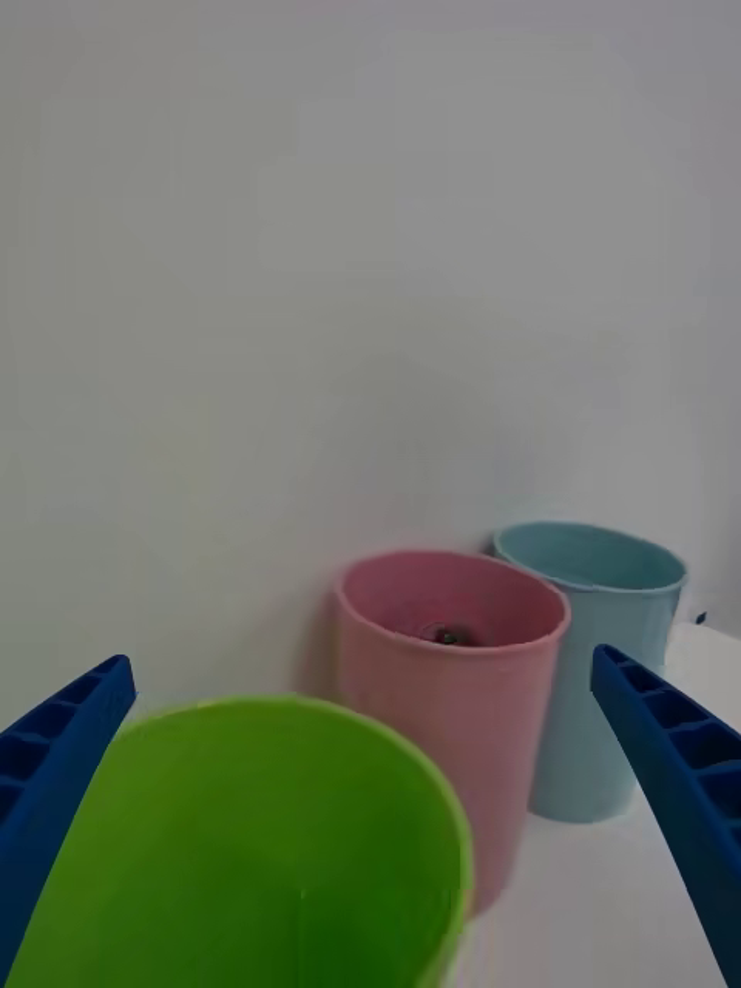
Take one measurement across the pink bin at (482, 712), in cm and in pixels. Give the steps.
Actual size ≈ 13.3 cm
Edge pixels: (347, 703), (535, 745)
Apparent size = √((535 - 347)² + (745 - 703)²) = 193 px
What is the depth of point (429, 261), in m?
0.455
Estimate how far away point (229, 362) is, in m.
0.380
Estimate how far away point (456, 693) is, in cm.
36.5
